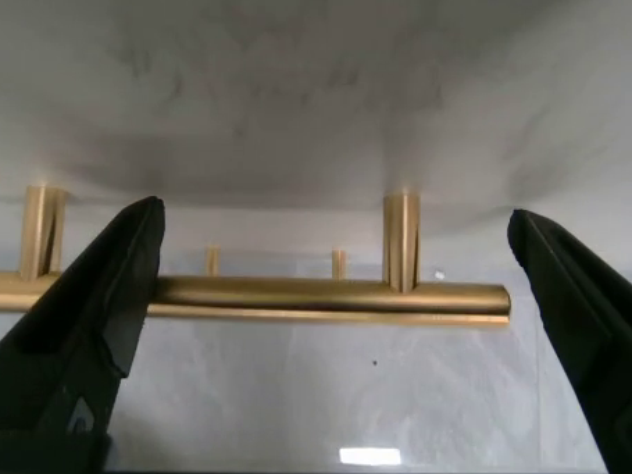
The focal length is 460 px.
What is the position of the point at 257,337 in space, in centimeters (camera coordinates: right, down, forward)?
(-6.8, 11.5, 52.1)

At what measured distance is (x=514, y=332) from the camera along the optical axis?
52.1 centimetres

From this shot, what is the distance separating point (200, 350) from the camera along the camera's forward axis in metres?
0.520

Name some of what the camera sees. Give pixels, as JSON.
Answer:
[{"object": "handle bar", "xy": [220, 296]}]

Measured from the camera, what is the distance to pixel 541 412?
51.3 centimetres

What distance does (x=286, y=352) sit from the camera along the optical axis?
0.519 metres

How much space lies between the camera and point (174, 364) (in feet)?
1.702

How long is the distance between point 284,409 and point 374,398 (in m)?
0.103

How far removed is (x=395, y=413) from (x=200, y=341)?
0.236 meters

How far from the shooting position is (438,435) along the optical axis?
1.671 ft

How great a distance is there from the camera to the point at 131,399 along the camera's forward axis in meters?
0.514

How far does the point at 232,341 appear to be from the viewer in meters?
0.521

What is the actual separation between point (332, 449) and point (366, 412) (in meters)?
0.056

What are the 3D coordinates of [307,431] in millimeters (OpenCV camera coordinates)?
(-10, 219, 510)

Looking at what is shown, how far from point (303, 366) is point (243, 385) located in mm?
72
